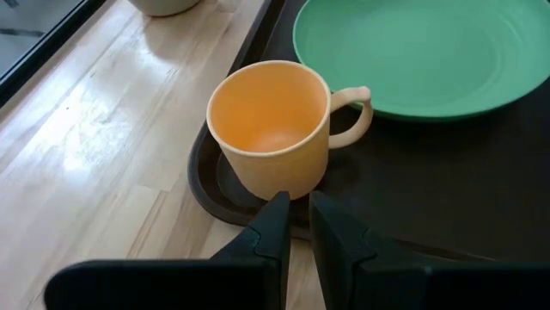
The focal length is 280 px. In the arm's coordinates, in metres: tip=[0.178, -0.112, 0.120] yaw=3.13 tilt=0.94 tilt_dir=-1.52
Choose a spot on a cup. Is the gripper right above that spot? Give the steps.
Cup: at (271, 129)
Going straight down, the gripper lands at: (305, 274)
Error right in the image ≈ -0.025 m
Error up in the image ≈ 0.119 m
Image right, in the arm's axes = (cos(yaw), sin(yaw)) = (cos(3.13), sin(3.13)) = (-1.000, 0.012)
Image up, in the arm's axes = (-sin(yaw), cos(yaw)) = (-0.012, -1.000)
Move = error right × image right + error up × image up = -0.025 × (-1.000, 0.012) + 0.119 × (-0.012, -1.000) = (0.024, -0.119) m
Target = tip + move = (0.178, -0.112) + (0.024, -0.119) = (0.202, -0.231) m
Distance to move = √(0.024² + (-0.119)²) = 0.121 m
Lined up (within 0.02 m)? 0.121 ≥ 0.02, so no
